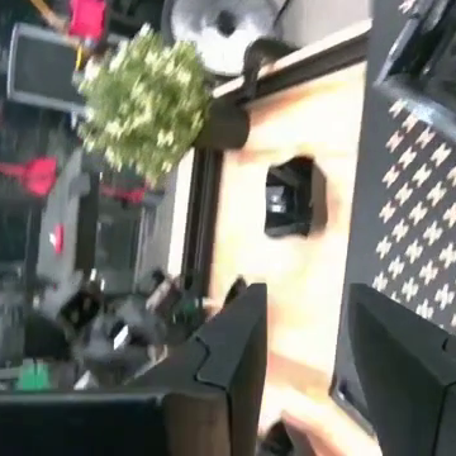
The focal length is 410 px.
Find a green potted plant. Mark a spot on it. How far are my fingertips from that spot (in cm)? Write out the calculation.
Where the fingertips would meet: pixel (315, 298), depth ≈ 10.9 cm
Green potted plant: pixel (155, 114), depth ≈ 47.8 cm
Forward = object depth − fingertip depth = 47.8 − 10.9 = 36.9 cm
Right of the fingertips ≈ -15.0 cm
Down from the fingertips ≈ -15.1 cm
Distance = √(forward² + right² + down²) = √(36.9² + (-15.0)² + (-15.1)²) = 42.6 cm
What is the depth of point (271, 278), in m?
0.519
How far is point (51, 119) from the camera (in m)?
3.361
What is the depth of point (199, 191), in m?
0.689
